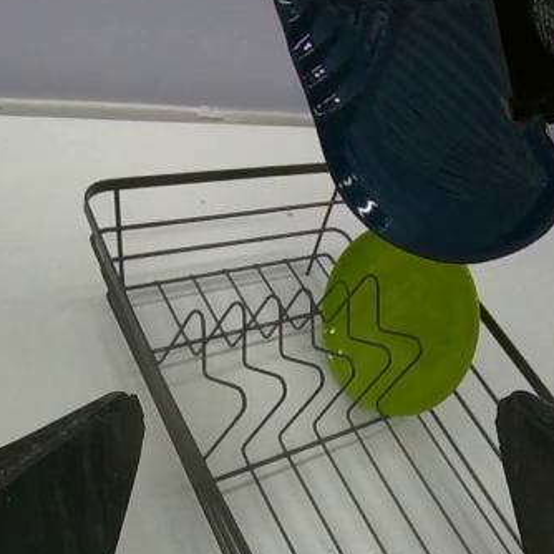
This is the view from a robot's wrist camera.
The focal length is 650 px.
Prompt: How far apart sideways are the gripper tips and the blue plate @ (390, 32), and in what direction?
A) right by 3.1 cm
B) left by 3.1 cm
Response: A) right by 3.1 cm

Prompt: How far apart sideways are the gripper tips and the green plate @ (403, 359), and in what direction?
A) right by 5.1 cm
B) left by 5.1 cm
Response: A) right by 5.1 cm

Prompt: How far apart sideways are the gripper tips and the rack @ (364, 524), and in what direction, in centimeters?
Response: right by 2.0 cm

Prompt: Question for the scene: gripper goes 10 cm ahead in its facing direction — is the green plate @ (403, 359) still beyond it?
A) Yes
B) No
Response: A) Yes

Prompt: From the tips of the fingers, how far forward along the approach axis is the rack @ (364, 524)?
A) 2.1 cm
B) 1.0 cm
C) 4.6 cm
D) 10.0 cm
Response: D) 10.0 cm

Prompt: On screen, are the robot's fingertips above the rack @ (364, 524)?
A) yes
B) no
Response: A) yes

